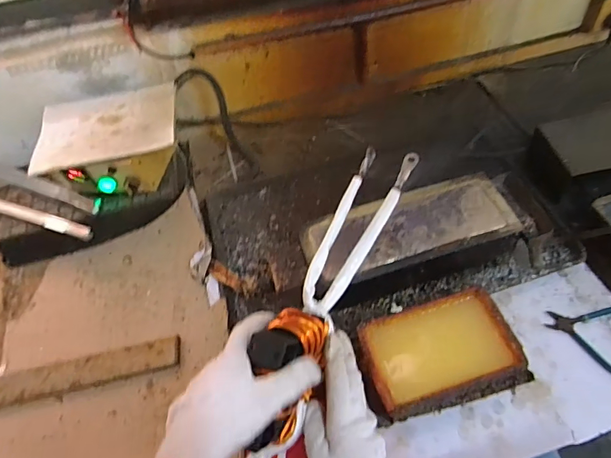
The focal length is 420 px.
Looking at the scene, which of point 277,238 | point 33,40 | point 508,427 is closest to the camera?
point 508,427

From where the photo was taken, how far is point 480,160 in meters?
0.804

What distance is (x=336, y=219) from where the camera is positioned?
52.1 cm

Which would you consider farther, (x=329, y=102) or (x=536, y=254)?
(x=329, y=102)

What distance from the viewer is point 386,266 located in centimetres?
62.5

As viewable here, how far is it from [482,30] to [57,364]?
113.9cm

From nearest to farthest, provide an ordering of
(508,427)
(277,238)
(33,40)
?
(508,427) → (277,238) → (33,40)

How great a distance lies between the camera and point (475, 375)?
515 mm

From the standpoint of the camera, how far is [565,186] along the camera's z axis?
728 millimetres

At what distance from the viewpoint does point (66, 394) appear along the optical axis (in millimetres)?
698

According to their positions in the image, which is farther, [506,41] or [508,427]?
[506,41]

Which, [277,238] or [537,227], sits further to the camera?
[277,238]

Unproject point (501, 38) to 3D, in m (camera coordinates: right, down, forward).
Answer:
(0.495, -0.479, 1.023)

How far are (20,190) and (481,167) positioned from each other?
0.941 m

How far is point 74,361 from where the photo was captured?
28.35 inches

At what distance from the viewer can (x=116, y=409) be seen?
0.672 m

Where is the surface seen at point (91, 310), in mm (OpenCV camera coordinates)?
(-383, 149, 802)

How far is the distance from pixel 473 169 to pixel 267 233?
1.385 ft

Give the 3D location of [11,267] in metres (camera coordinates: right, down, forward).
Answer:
(-0.576, 0.079, 0.900)

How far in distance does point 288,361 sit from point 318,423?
0.083 metres

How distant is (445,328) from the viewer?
0.562m

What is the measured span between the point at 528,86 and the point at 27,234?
1.198 m

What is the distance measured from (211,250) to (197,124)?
1.394ft
